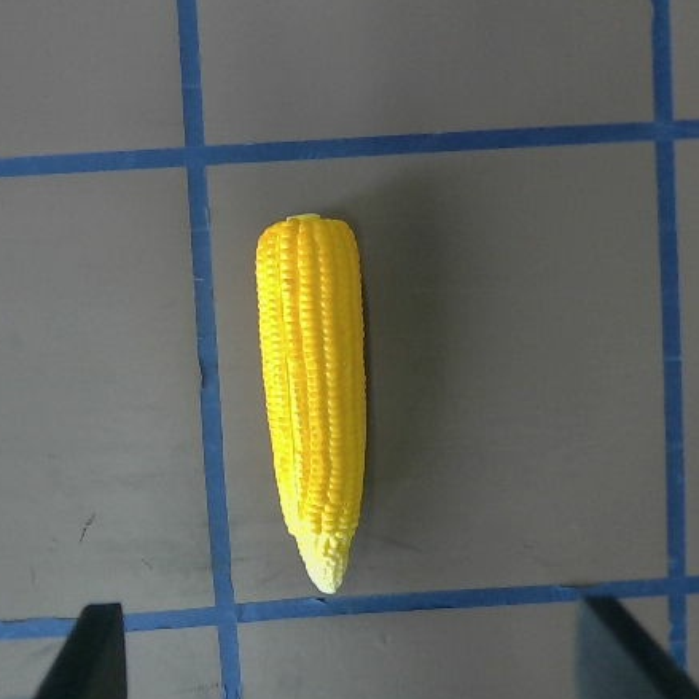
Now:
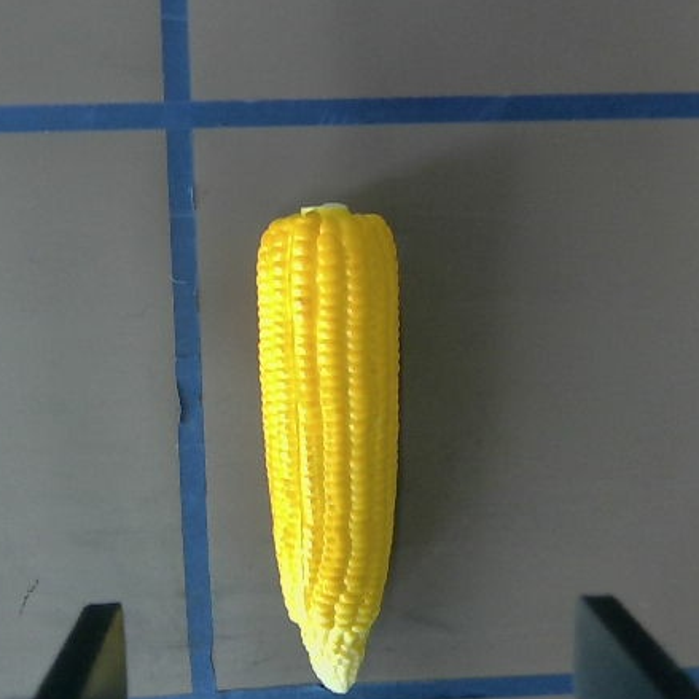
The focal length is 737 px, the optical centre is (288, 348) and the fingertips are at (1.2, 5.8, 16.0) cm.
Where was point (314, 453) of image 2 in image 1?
[300, 395]
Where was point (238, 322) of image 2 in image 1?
[243, 308]
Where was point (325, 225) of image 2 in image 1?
[302, 226]
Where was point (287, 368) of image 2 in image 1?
[279, 333]
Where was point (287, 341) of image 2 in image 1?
[278, 313]
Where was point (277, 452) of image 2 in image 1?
[274, 398]
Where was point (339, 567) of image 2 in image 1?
[323, 483]
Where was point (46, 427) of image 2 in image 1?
[100, 393]
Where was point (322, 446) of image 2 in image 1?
[306, 389]
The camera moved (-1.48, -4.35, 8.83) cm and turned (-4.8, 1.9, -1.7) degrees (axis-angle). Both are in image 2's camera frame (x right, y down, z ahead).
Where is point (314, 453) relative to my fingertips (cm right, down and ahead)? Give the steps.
Same point in image 1: (300, 395)
Lens distortion: small
Without the rotation = (300, 395) rotated by (4.8, -1.9, 1.7) degrees = (275, 333)
Disparity in y = 333 − 453 = -120 px
Pixels from centre = 333 − 348 = -15 px
Depth = (focal length × move down − pixels from centre × move ahead) / disparity = (737 × (-4.35) − (-15) × 8.83) / (-120) = (-3205.95 − (-132.45)) / (-120) = -3073.5 / (-120) = 25.6 cm
Right of the camera = (x − centre x) × depth / focal length = (314 − 288) × 25.6 / 737 = 0.9 cm
Down from the camera = (y − centre y) × depth / focal length = (453 − 348) × 25.6 / 737 = 3.6 cm
Offset = (right, down, depth) − fingertips = (0.9, 3.6, 25.6) − (1.2, 5.8, 16.0) = (-0.3, -2.2, 9.6) cm
Would closing now pinch that exact spot? no
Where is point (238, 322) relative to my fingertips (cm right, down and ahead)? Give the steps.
Same point in image 1: (243, 308)
Lens distortion: small
Without the rotation = (243, 308) rotated by (4.8, -1.9, 1.7) degrees = (220, 244)
Disparity in y = 244 − 322 = -78 px
Pixels from centre = 244 − 348 = -104 px
Depth = (focal length × move down − pixels from centre × move ahead) / disparity = (737 × (-4.35) − (-104) × 8.83) / (-78) = (-3205.95 − (-918.32)) / (-78) = -2287.63 / (-78) = 29.3 cm
Right of the camera = (x − centre x) × depth / focal length = (238 − 288) × 29.3 / 737 = -2.0 cm
Down from the camera = (y − centre y) × depth / focal length = (322 − 348) × 29.3 / 737 = -1.0 cm
Offset = (right, down, depth) − fingertips = (-2.0, -1.0, 29.3) − (1.2, 5.8, 16.0) = (-3.2, -6.8, 13.3) cm
Would closing now pinch that exact spot? no
